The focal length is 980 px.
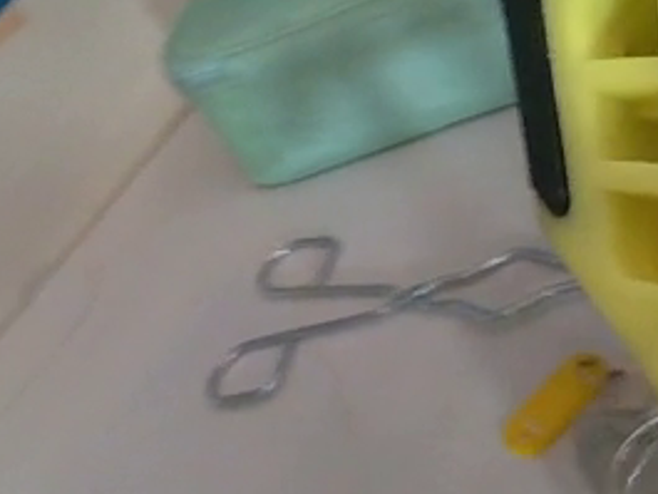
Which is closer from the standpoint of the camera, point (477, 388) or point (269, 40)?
point (477, 388)

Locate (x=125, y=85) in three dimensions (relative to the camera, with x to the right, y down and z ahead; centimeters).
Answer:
(-14.6, -11.8, 73.3)

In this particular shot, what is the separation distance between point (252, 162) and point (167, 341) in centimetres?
11.5

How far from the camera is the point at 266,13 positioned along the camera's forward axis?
1.718 feet

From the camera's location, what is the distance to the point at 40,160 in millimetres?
693

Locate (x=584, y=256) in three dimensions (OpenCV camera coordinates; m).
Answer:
(0.029, 0.001, 0.110)

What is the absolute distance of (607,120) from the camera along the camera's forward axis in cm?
10.4

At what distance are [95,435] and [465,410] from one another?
0.213 metres

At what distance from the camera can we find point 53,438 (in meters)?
0.526

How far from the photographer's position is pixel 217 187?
0.624m

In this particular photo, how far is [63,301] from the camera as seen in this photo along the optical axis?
2.059 feet

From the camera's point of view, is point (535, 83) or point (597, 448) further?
point (597, 448)

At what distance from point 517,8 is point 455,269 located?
13.38 inches

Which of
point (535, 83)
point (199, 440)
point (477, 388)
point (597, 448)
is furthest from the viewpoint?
point (199, 440)

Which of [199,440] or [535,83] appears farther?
[199,440]

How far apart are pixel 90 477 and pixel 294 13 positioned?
253 millimetres

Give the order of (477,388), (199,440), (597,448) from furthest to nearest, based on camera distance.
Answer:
1. (199,440)
2. (477,388)
3. (597,448)

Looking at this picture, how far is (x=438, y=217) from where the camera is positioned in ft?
1.569

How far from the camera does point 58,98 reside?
0.700 metres

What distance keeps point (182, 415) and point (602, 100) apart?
0.401 meters

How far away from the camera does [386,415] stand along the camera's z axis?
1.326 ft

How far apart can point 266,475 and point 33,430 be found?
0.593 feet

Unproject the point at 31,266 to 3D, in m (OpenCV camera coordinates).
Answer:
(-0.201, 0.014, 0.690)
